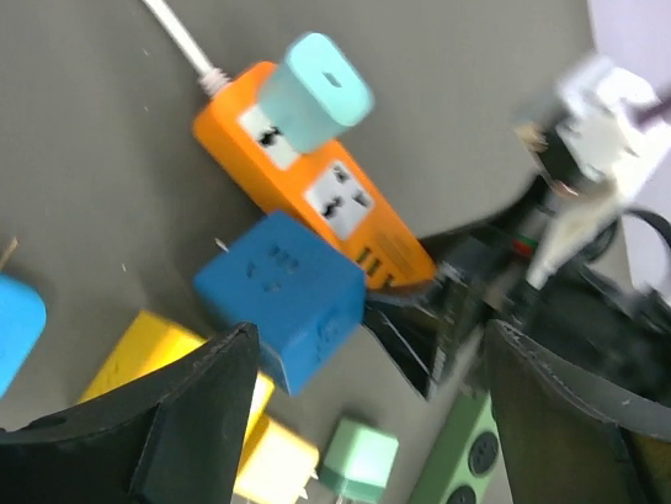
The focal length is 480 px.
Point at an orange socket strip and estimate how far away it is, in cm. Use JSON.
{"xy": [320, 186], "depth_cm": 26.4}
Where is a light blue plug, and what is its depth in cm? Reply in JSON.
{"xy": [315, 96], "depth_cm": 22.1}
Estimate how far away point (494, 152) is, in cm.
41.2
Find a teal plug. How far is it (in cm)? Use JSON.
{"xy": [356, 466], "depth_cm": 30.6}
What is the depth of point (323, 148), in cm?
26.7
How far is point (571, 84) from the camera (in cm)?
15.1
